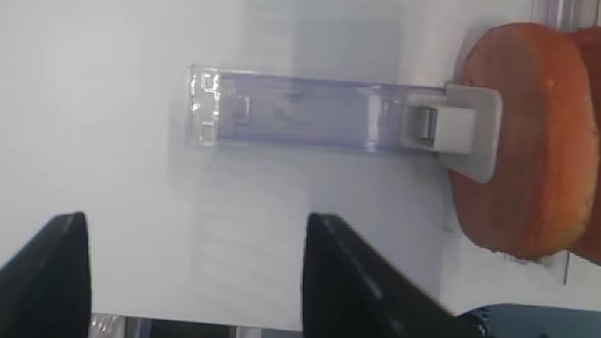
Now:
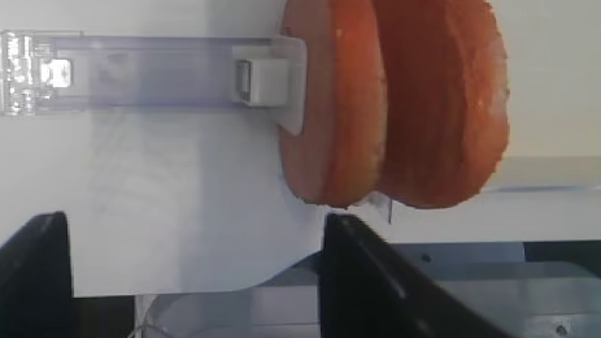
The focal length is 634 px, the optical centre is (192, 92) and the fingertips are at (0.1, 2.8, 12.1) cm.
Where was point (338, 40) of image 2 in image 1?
[549, 91]
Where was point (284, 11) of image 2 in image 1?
[462, 63]
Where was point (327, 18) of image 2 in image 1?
[535, 70]
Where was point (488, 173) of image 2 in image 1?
out of view
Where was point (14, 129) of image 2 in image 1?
[194, 157]
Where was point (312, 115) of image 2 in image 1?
[507, 163]
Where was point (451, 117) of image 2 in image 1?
out of view
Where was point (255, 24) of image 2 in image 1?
[427, 74]
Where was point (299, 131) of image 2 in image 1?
[488, 179]
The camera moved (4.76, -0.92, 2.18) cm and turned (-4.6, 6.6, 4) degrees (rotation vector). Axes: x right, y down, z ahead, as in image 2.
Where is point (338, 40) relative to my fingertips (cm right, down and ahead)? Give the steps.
In image 1: (549, 91)
Lens distortion: small
With the camera's turn undone = (549, 91) rotated by (4.6, -6.6, -4) degrees = (457, 20)
Shift in x = 457 - 338 = 119 px
Pixels from centre = 457 - 192 = 265 px
Depth = (focal length × move right - pixels from centre × move ahead) / shift = (634 × 4.76 - 265 × 2.18) / 119 = (3017.84 - 577.7) / 119 = 2440.14 / 119 = 20.5 cm
Right of the camera = (x - centre x) × depth / focal length = (338 - 192) × 20.5 / 634 = 4.7 cm
Down from the camera = (y - centre y) × depth / focal length = (40 - 92) × 20.5 / 634 = -1.7 cm
Offset = (right, down, depth) - fingertips = (4.7, -1.7, 20.5) - (0.1, 2.8, 12.1) = (4.6, -4.5, 8.4) cm
Between the fingers? no
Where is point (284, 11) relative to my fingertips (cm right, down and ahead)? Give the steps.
In image 1: (462, 63)
Lens distortion: small
With the camera's turn undone = (462, 63) rotated by (4.6, -6.6, -4) degrees = (377, -2)
Shift in x = 377 - 284 = 93 px
Pixels from centre = 377 - 192 = 185 px
Depth = (focal length × move right - pixels from centre × move ahead) / shift = (634 × 4.76 - 185 × 2.18) / 93 = (3017.84 - 403.3) / 93 = 2614.54 / 93 = 28.1 cm
Right of the camera = (x - centre x) × depth / focal length = (284 - 192) × 28.1 / 634 = 4.1 cm
Down from the camera = (y - centre y) × depth / focal length = (11 - 92) × 28.1 / 634 = -3.6 cm
Offset = (right, down, depth) - fingertips = (4.1, -3.6, 28.1) - (0.1, 2.8, 12.1) = (4.0, -6.4, 16.0) cm
Between the fingers? no
